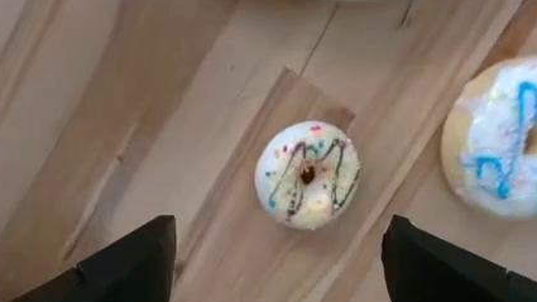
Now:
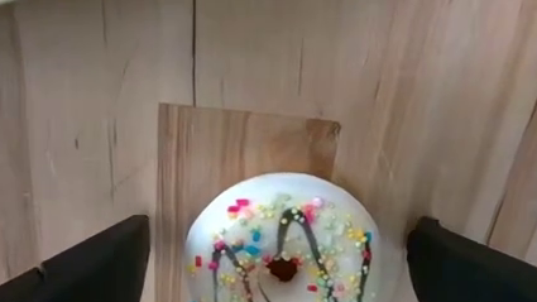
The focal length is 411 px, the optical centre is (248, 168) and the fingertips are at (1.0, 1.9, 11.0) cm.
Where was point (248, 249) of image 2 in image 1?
[314, 150]
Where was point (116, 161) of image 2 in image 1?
[247, 86]
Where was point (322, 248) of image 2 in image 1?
[343, 163]
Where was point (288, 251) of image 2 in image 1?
[327, 160]
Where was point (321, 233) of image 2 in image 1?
[346, 155]
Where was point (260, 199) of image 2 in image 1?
[325, 128]
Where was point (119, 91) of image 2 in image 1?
[271, 50]
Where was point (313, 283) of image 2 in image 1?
[326, 183]
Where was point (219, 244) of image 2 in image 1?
[301, 142]
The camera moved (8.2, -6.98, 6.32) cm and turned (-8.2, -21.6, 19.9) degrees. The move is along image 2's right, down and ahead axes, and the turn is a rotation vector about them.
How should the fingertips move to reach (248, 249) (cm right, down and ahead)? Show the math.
Same point in image 1: (314, 150)
Lens distortion: small
Without the rotation = (314, 150) rotated by (8.2, 21.6, -19.9) degrees = (469, 29)
Disparity in x = 469 - 248 = 221 px
Pixels from centre = 469 - 248 = 221 px
Depth = (focal length * move right - pixels from centre * move ahead) / disparity = (411 * 8.2 - 221 * 6.32) / 221 = (3370.2 - 1396.72) / 221 = 1973.48 / 221 = 8.9 cm
Right of the camera = (x - centre x) * depth / focal length = (248 - 248) * 8.9 / 411 = 0.0 cm
Down from the camera = (y - centre y) * depth / focal length = (249 - 168) * 8.9 / 411 = 1.8 cm
From the fingertips = (right, down, depth) - fingertips = (0.0, 1.8, 8.9) - (1.0, 1.9, 11.0) = (-1.0, -0.1, -2.1) cm
Is that point where the fingertips would close? yes
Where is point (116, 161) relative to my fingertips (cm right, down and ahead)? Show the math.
Same point in image 1: (247, 86)
Lens distortion: small
Without the rotation = (247, 86) rotated by (8.2, 21.6, -19.9) degrees = (367, -7)
Disparity in x = 367 - 116 = 251 px
Pixels from centre = 367 - 248 = 119 px
Depth = (focal length * move right - pixels from centre * move ahead) / disparity = (411 * 8.2 - 119 * 6.32) / 251 = (3370.2 - 752.08) / 251 = 2618.12 / 251 = 10.4 cm
Right of the camera = (x - centre x) * depth / focal length = (116 - 248) * 10.4 / 411 = -3.3 cm
Down from the camera = (y - centre y) * depth / focal length = (161 - 168) * 10.4 / 411 = -0.2 cm
From the fingertips = (right, down, depth) - fingertips = (-3.3, -0.2, 10.4) - (1.0, 1.9, 11.0) = (-4.3, -2.1, -0.6) cm
Is that point where the fingertips would close? no
